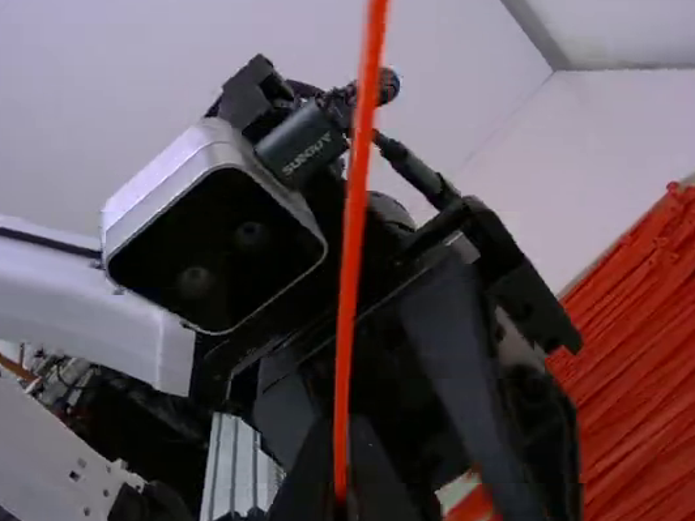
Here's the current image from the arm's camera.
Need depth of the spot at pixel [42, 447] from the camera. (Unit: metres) About 0.344m.
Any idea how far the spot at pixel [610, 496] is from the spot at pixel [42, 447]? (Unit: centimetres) About 37.8cm.
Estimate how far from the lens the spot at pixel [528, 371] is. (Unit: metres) About 0.144m.
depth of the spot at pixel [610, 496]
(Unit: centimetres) About 32.7cm.
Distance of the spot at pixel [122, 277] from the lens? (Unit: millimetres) About 126mm.
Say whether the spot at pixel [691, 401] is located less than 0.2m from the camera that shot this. No.
